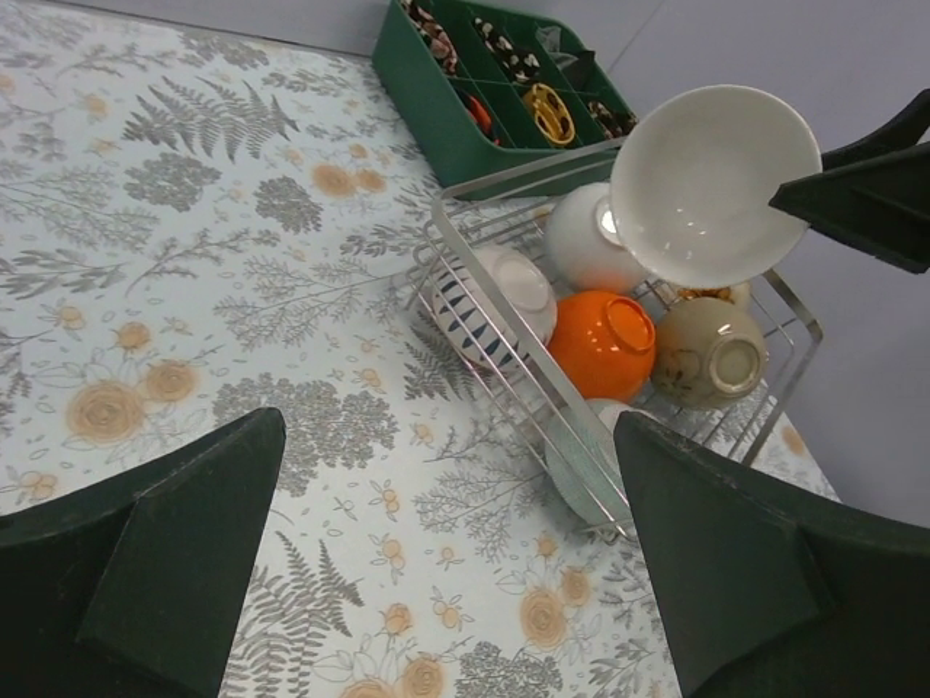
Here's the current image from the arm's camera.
How far am I from the orange bowl at (602, 345), measured at the fingertips? Report lengths in cm. Answer in JSON.
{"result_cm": 36}
How far am I from the white bowl at (702, 167), measured at the fingertips? Report lengths in cm. Answer in JSON.
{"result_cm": 29}
